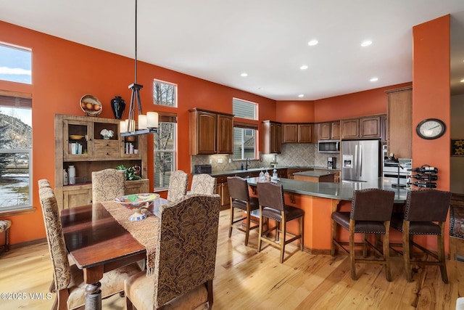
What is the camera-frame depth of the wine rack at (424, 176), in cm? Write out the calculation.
Edge pixels: (410, 177), (438, 177)
Physical size parallel to the image plane ≈ 35.7 cm
Size in pixels = 438 − 410 = 28 px
Focal length ≈ 210 px
Distance = focal length × physical size ÷ size in pixels = 210 × 35.7 ÷ 28 = 267.8 cm
